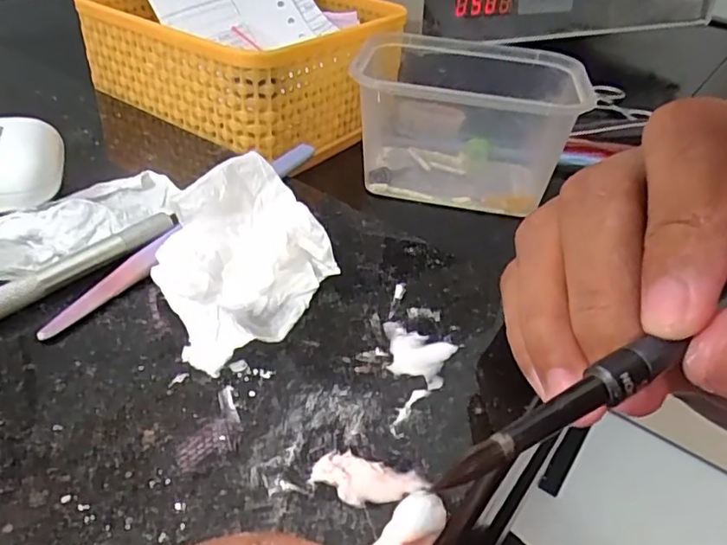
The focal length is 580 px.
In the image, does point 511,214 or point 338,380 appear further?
point 511,214

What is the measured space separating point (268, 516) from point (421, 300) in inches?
3.35

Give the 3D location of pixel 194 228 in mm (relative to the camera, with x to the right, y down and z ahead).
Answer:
(-54, -14, 183)

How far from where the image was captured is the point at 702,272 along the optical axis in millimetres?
113

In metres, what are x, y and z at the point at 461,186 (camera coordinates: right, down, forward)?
(0.049, -0.043, 0.290)

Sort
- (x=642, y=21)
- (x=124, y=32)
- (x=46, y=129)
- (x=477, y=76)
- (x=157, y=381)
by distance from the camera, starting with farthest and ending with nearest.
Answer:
(x=642, y=21) > (x=477, y=76) > (x=124, y=32) > (x=46, y=129) > (x=157, y=381)

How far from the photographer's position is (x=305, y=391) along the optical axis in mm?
152

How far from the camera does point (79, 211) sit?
0.655 feet

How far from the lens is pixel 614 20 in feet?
1.499

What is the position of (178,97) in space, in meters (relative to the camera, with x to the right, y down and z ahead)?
(-0.087, -0.083, 0.273)

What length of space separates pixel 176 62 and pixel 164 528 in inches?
8.27

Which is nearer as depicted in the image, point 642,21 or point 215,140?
point 215,140

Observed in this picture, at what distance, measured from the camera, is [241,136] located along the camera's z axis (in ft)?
0.858

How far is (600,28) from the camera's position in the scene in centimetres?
44.9

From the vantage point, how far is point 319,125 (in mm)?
289

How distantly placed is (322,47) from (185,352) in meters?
0.167

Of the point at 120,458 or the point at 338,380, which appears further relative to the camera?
the point at 338,380

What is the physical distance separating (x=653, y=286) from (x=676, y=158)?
2.7 centimetres

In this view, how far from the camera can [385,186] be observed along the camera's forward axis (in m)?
0.279

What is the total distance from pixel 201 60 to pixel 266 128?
0.039 m

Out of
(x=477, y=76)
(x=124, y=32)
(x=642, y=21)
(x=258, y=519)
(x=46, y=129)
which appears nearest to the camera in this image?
(x=258, y=519)

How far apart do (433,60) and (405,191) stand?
0.075m

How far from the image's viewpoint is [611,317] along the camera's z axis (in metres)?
0.122
